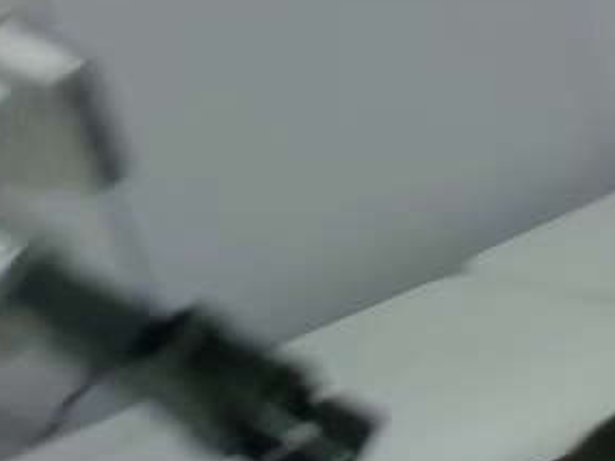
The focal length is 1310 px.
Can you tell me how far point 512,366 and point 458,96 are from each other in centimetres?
32.0

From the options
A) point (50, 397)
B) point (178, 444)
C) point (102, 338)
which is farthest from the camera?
point (50, 397)

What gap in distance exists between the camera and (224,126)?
909 millimetres

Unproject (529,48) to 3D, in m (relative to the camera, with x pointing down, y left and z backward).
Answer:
(-0.137, -0.167, -0.994)

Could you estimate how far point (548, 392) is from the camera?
66.0cm

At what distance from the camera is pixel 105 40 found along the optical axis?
2.855ft

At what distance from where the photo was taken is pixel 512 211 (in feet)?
3.303

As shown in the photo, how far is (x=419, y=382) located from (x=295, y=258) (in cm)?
23.6

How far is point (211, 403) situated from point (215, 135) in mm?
426

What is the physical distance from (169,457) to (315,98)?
31.4cm

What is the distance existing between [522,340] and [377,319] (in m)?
0.139

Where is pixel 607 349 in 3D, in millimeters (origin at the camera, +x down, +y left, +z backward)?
(63, -158, -692)

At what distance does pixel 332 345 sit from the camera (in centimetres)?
83.5

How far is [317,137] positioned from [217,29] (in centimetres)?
10.6

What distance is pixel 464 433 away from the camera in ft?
2.094

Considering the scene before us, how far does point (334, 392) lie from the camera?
74.8 cm

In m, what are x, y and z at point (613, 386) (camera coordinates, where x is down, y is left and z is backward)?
(0.077, -0.150, -0.642)

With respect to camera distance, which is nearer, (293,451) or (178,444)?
(293,451)

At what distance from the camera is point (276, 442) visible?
51.0cm

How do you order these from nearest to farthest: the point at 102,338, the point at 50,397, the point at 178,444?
1. the point at 102,338
2. the point at 178,444
3. the point at 50,397

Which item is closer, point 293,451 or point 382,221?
point 293,451

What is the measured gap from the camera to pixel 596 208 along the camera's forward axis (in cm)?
96.5

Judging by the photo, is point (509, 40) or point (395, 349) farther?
point (509, 40)
